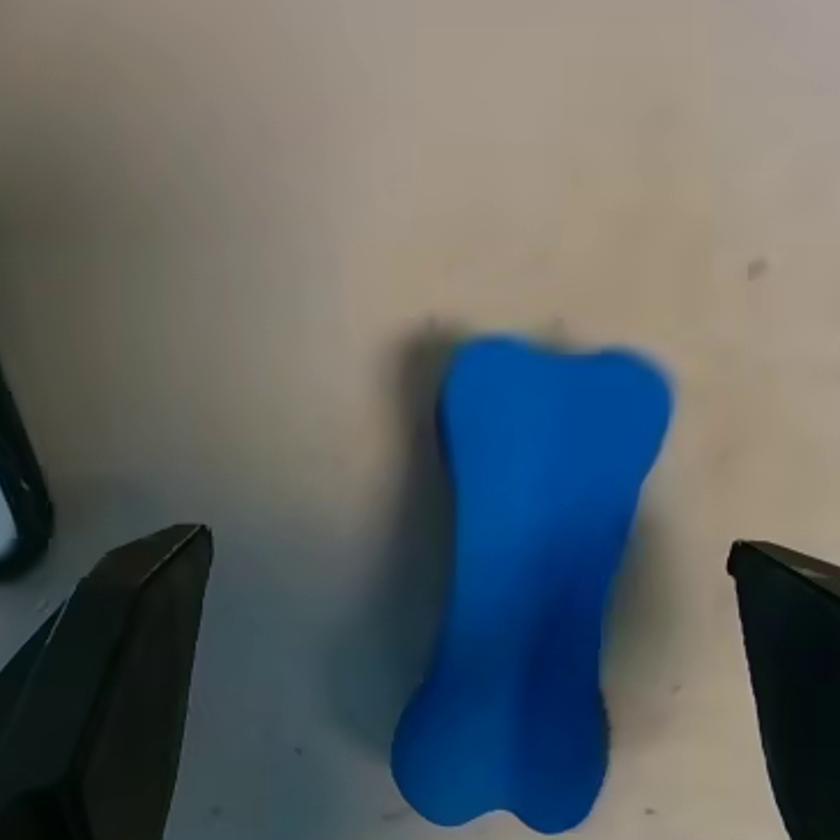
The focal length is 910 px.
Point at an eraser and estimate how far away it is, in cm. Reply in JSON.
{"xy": [530, 585], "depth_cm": 12.8}
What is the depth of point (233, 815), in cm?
14.1
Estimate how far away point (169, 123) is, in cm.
14.3
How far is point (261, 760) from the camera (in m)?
0.142
